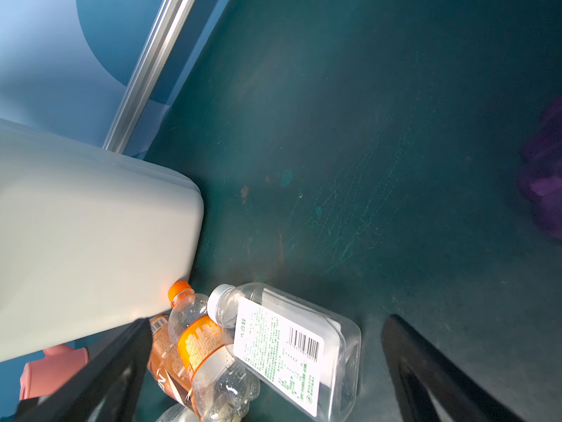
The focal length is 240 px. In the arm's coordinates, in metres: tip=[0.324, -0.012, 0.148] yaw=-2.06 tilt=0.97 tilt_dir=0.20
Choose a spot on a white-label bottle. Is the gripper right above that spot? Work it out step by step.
White-label bottle: pixel (295, 341)
Where the gripper would land: (371, 287)
Gap right in the picture ≈ -0.049 m
Gap up in the picture ≈ -0.038 m
Picture right, in the arm's axes = (cos(yaw), sin(yaw)) = (cos(-2.06), sin(-2.06)) = (-0.470, -0.883)
Picture up, in the arm's axes = (-sin(yaw), cos(yaw)) = (0.883, -0.470)
Move = gap right × picture right + gap up × picture up = -0.049 × (-0.470, -0.883) + (-0.038) × (0.883, -0.470) = (-0.011, 0.061) m
Goal = tip + move = (0.324, -0.012) + (-0.011, 0.061) = (0.313, 0.049) m
Distance to move = √((-0.011)² + 0.061²) = 0.062 m
Lined up (within 0.02 m)? 0.062 ≥ 0.02, so no
